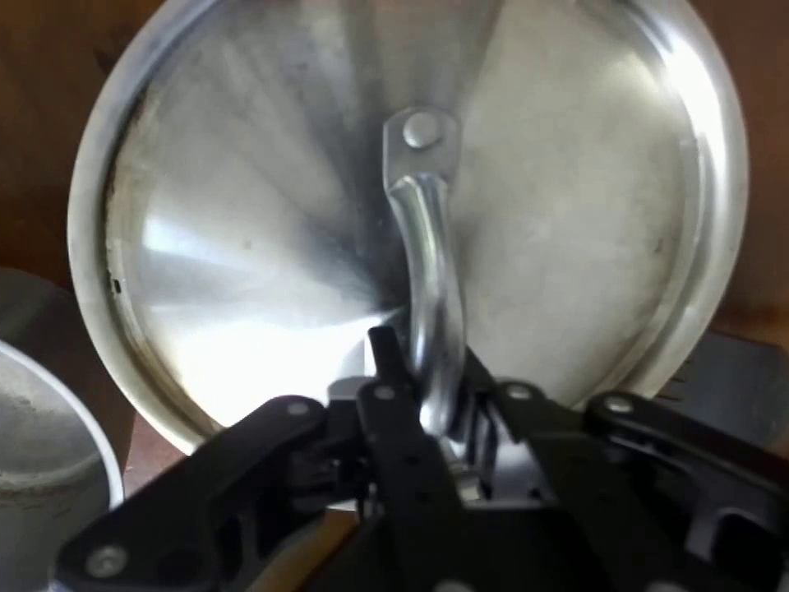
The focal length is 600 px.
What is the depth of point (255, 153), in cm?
16.1
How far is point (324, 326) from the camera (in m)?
0.174
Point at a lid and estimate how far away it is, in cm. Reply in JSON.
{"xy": [239, 253], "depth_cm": 17.0}
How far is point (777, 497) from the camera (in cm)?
9.4
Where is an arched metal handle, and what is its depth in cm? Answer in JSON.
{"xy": [422, 132], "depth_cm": 15.6}
